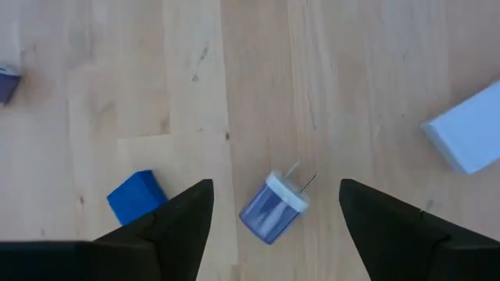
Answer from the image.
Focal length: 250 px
Is the gripper more to the left than the white block at (469, 133) is?
yes
For the TCP to reach the blue block at (134, 197), what translation is needed in the TCP frame, in inches? No need to be exact.
4 inches to the left, 2 inches down, 2 inches forward
what depth is the white block at (469, 133) at
(Unit: inches) No need to be exact.
5 inches
